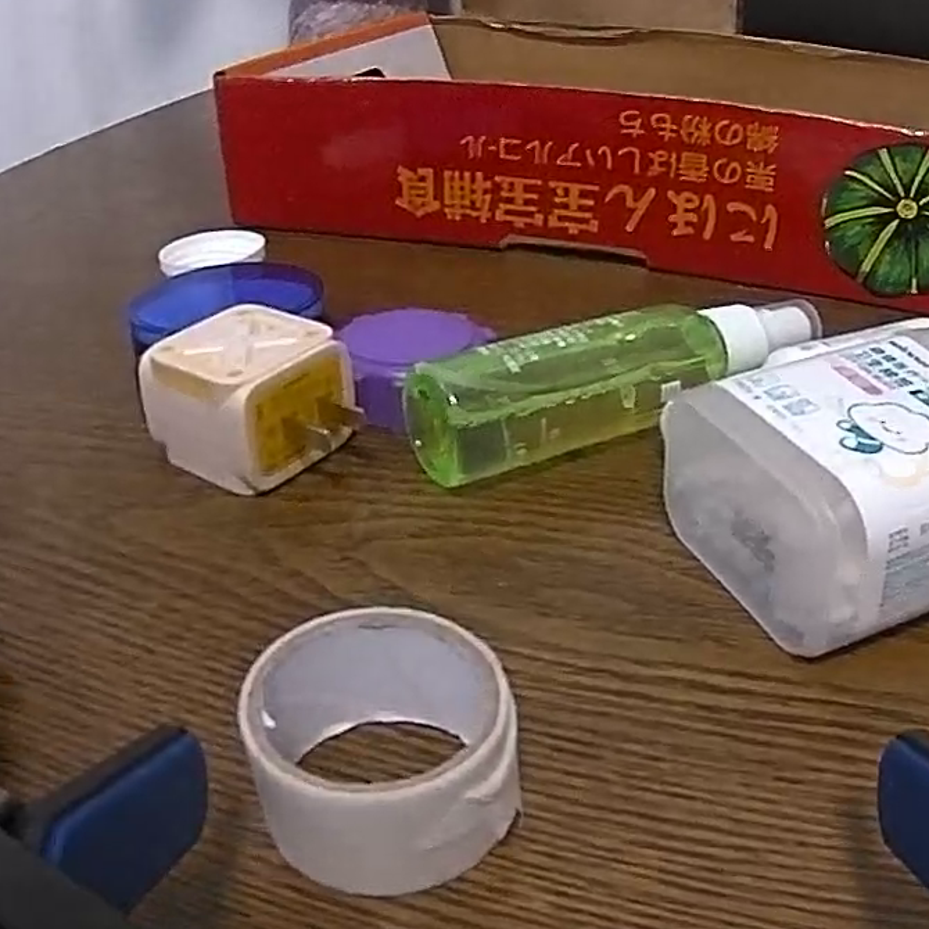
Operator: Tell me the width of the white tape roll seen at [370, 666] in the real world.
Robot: 1.6 in.
